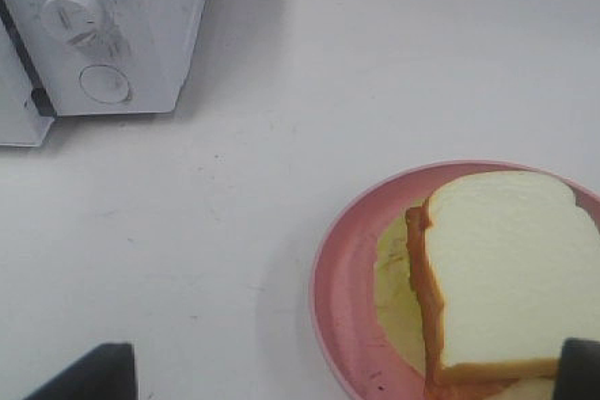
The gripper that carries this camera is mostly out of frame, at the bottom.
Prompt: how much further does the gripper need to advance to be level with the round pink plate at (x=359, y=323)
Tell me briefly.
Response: 25.3 centimeters from the fingertips.

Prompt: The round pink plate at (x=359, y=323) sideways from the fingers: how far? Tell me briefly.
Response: Looks like 1.4 centimeters to the right.

